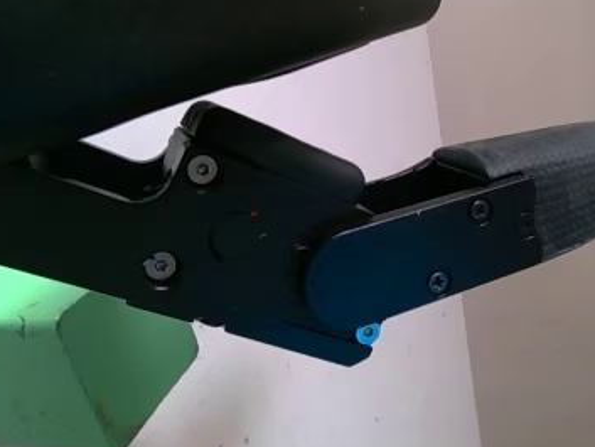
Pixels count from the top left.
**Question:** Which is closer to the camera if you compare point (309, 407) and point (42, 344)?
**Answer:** point (42, 344)

